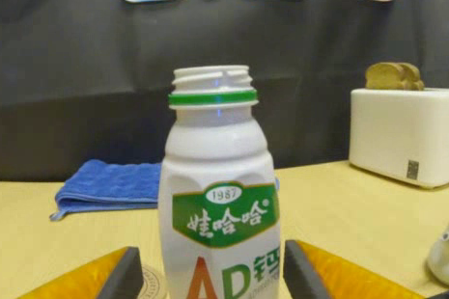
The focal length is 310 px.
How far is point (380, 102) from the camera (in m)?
0.468
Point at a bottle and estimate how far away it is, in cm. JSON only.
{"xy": [219, 216], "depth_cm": 11.4}
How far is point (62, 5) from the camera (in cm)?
52.2
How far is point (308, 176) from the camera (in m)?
0.543
